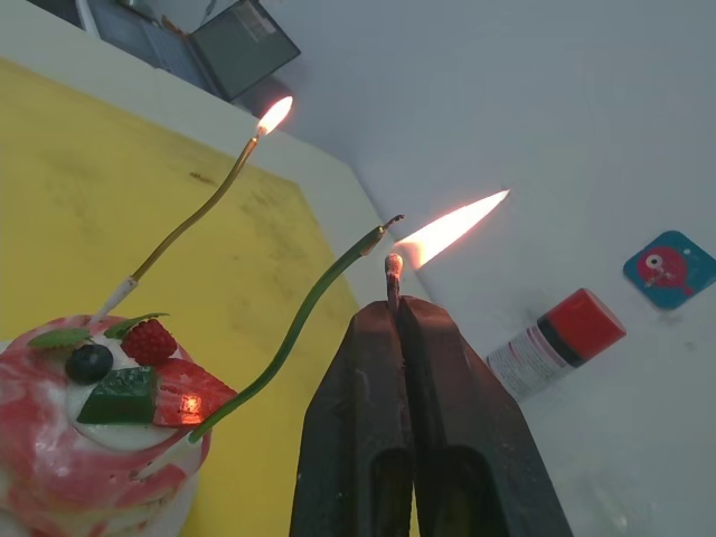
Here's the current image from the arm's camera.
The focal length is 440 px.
Prompt: Guess how far the burning match @ (392, 280) is from the lens. Roughly is fine.
Response: 4in

Prompt: Can you tell how much farther the camera is from point (244, 309) than from point (55, 468)? Roughly is fine.
Response: 8in

Prompt: What is the true 3D distance from the burning match @ (392, 280) to point (143, 110)? Roughly is fine.
Response: 19in

Prompt: Camera-wise, point (86, 213) or point (20, 69), which is closer?
Response: point (86, 213)

Prompt: depth of point (313, 197)
Roughly is fine.
Response: 25in

